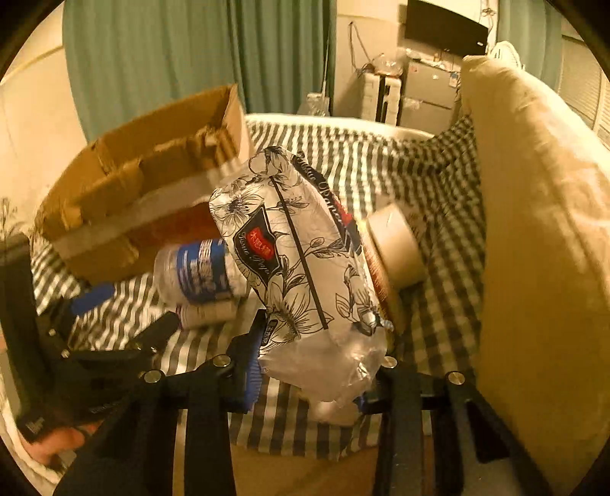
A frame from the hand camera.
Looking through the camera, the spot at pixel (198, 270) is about 20 centimetres away.
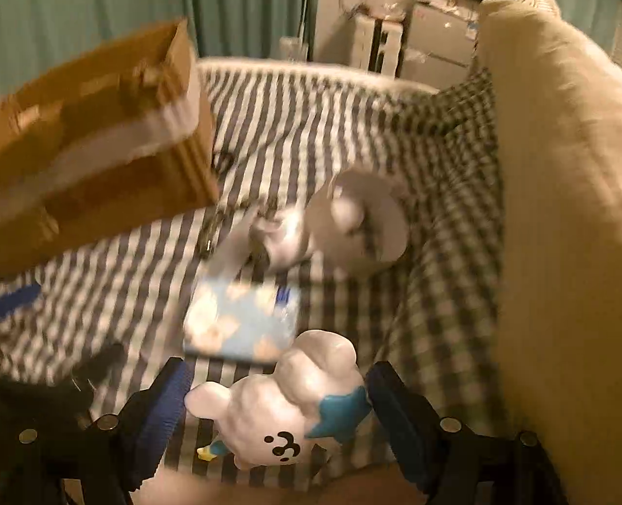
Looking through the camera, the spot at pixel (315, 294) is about 22 centimetres away.
